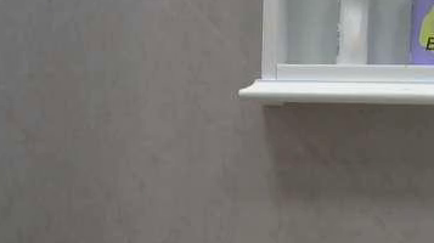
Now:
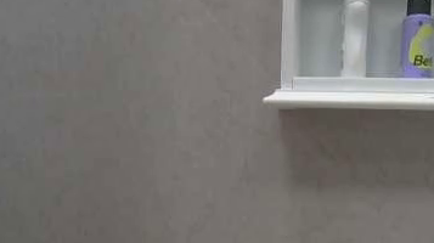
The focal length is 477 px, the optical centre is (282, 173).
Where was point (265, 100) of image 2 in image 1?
[243, 92]
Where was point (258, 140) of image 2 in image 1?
[238, 141]
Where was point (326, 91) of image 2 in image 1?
[317, 82]
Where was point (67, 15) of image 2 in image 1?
out of view
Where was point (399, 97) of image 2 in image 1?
[408, 89]
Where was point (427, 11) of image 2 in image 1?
out of view
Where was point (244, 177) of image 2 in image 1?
[223, 186]
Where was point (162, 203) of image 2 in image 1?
[127, 215]
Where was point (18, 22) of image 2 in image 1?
out of view
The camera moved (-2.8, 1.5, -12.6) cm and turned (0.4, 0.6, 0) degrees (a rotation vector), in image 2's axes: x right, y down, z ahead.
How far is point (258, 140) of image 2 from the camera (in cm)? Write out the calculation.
Match in image 1: (238, 141)
Lens distortion: small
With the camera's turn undone = (238, 141) rotated by (-0.4, -0.6, 0) degrees = (233, 144)
Parallax in x = 233 - 258 = -25 px
Pixels from centre = 233 - 282 = -49 px
Depth = (focal length · move right - pixels from centre · move ahead) / parallax = (477 · (-2.8) - (-49) · (-12.6)) / (-25) = (-1335.6 - 617.4) / (-25) = -1953 / (-25) = 78.1 cm
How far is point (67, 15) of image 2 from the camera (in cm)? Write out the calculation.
Match in image 1: out of view, so can't triangulate
Estimated depth ≈ 79.9 cm
